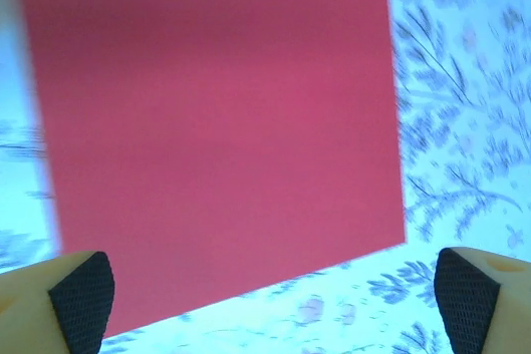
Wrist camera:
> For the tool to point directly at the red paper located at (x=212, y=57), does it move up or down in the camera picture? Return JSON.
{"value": "up"}
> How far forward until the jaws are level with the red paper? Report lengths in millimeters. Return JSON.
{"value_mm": 117}
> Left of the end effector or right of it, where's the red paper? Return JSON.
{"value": "left"}
